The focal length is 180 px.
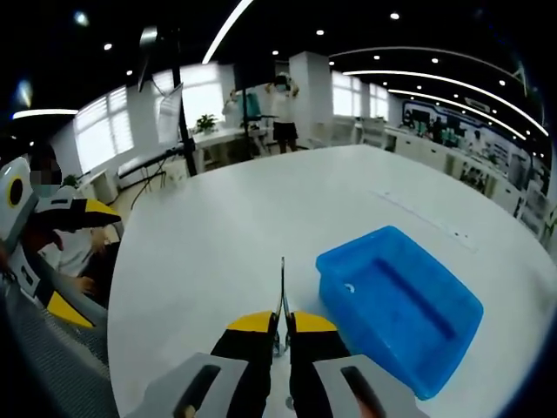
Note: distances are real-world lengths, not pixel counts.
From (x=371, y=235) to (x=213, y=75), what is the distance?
466.2 centimetres

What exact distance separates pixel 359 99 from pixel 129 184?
261.11 inches

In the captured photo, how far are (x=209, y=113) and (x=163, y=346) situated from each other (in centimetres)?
445.2

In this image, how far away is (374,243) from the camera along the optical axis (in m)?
0.197

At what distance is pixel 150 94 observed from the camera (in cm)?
245.6

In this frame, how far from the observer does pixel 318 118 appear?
11.780ft

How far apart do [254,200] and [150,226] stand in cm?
24.2

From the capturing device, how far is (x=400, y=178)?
0.477 meters

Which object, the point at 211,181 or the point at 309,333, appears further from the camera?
the point at 211,181

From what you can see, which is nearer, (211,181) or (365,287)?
(365,287)

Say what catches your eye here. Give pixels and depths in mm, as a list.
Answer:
- container (400, 305): 161 mm

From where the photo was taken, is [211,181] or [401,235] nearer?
[401,235]

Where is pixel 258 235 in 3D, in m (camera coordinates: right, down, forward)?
(-0.034, 0.018, 0.288)

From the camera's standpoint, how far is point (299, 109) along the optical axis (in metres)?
3.560

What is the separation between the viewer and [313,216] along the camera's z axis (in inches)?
12.82

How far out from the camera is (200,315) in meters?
0.173

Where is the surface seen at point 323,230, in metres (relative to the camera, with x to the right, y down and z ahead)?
(0.069, 0.010, 0.290)

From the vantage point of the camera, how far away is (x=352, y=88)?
397.7 cm
